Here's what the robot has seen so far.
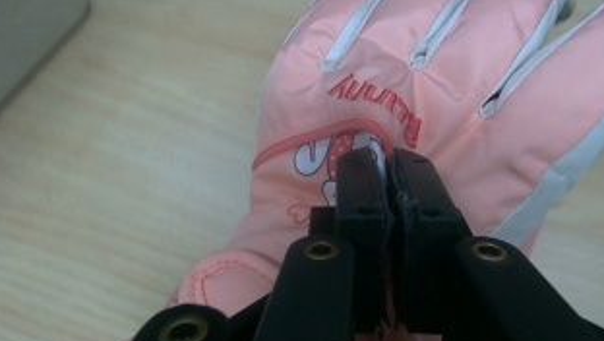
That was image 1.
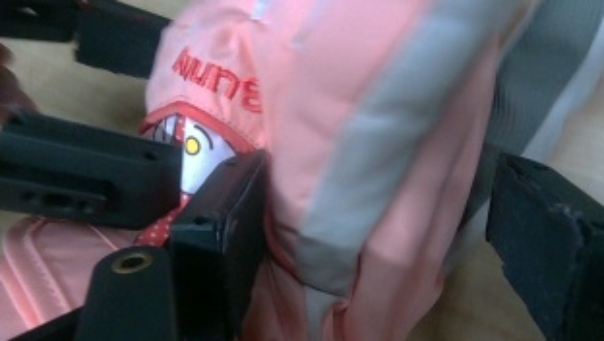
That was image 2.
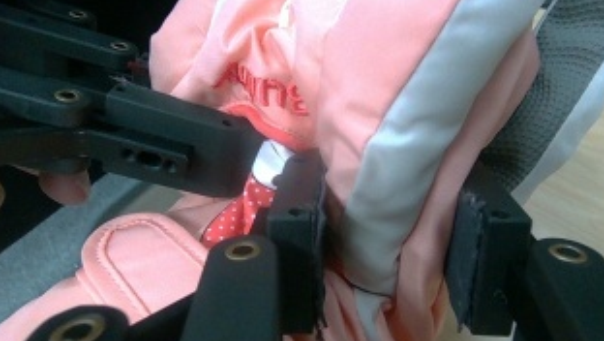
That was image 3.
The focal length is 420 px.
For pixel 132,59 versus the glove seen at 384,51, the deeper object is pixel 132,59.
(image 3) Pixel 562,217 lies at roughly 10.7 inches from the camera.
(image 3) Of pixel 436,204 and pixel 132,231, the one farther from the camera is pixel 132,231.
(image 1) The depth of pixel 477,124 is 4.8 inches.
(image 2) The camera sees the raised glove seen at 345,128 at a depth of 2.9 inches.
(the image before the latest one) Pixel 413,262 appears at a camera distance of 3.2 inches.
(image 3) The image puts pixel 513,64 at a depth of 3.2 inches.
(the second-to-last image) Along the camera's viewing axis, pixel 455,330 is 4.7 inches out.
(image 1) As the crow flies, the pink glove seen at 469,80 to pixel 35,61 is 10.5 inches.
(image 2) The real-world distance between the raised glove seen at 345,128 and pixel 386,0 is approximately 0.9 inches.
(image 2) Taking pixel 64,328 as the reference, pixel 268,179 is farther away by 0.9 inches.
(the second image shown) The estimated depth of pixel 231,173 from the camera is 3.2 inches.
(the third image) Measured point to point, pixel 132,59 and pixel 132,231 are 2.1 inches apart.
